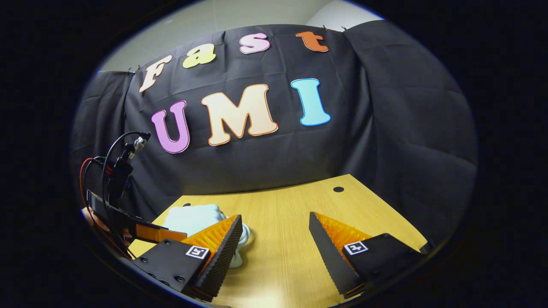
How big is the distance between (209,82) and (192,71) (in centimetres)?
17.3

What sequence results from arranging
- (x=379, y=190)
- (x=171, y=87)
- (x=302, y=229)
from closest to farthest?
(x=302, y=229)
(x=171, y=87)
(x=379, y=190)

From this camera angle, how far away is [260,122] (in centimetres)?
65.7

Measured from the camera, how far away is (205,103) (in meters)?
0.608

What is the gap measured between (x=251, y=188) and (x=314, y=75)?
32.22 inches

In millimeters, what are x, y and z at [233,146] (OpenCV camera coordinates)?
(-205, -71, 674)

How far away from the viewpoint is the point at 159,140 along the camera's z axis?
0.604m

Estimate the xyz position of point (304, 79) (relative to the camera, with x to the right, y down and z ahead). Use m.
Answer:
(0.169, -0.495, 0.613)

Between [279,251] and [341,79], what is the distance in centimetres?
98.0

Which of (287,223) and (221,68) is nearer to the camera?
(287,223)

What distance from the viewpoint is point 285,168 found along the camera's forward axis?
716 millimetres

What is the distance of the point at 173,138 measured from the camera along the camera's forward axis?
2.023 feet

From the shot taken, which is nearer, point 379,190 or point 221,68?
point 221,68

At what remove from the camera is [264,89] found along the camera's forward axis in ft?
2.051

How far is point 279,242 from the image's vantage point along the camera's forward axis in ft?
1.242

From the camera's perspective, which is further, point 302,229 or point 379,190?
point 379,190

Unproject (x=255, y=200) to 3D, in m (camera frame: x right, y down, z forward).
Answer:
(-0.094, 0.244, 0.657)

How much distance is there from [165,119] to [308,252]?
38.94 inches

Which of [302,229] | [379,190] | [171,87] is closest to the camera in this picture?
[302,229]

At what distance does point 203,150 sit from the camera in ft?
2.175

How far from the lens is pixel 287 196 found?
654 millimetres

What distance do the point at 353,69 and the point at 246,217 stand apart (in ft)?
3.721

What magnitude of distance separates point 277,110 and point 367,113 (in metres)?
0.559
